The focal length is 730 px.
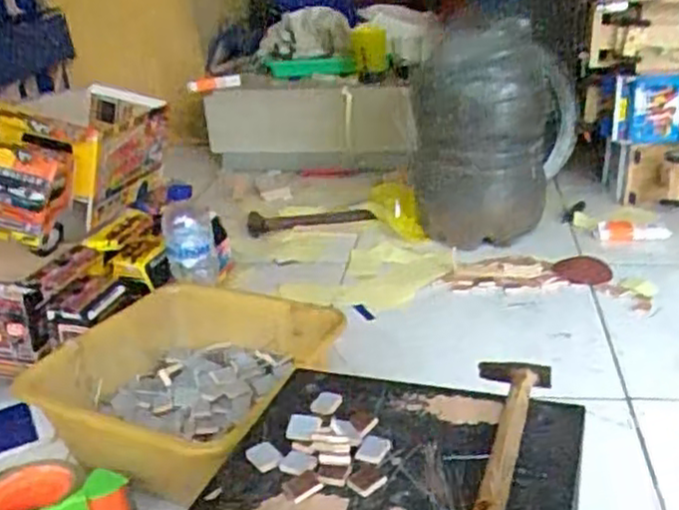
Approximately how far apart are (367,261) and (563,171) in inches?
23.21

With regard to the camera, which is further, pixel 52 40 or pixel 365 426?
pixel 52 40

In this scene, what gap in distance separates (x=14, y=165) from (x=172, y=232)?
19.4 centimetres

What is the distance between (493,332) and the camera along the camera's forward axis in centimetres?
103.9

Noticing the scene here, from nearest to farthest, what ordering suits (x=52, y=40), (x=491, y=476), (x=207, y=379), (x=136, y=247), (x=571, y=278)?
(x=491, y=476), (x=207, y=379), (x=136, y=247), (x=571, y=278), (x=52, y=40)

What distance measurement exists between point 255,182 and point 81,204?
66.2cm

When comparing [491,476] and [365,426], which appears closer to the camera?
[491,476]

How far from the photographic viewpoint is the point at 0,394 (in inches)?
37.56

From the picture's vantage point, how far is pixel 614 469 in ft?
2.347

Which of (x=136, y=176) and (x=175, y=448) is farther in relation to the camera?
(x=136, y=176)

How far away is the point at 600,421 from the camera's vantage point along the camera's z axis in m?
0.792

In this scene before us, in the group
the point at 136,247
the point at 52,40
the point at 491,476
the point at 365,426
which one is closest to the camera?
the point at 491,476

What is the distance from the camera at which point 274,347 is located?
2.833ft

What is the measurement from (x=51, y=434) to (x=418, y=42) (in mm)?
919

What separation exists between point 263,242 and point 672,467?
847mm

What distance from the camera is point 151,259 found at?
3.282ft

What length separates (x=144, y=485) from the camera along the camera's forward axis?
2.505ft

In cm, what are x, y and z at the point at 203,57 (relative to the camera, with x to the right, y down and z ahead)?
(-32.2, -47.1, 180.4)

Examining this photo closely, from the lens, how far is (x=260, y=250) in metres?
1.350

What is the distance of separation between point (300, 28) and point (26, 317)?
969 millimetres

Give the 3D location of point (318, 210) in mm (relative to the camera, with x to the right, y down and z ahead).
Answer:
(-40, -87, 1437)

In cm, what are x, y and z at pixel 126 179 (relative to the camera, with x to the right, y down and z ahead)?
(-30.3, -10.7, 107.8)

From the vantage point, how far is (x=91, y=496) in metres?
0.686
